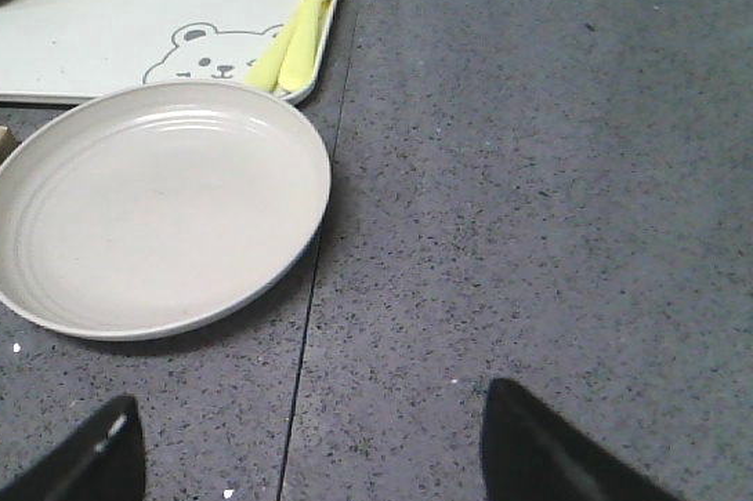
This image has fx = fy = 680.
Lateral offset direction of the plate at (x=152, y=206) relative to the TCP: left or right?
left
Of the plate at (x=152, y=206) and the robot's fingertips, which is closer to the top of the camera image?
the plate at (x=152, y=206)
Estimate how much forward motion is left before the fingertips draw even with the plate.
11.5 inches
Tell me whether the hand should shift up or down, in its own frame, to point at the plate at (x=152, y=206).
down
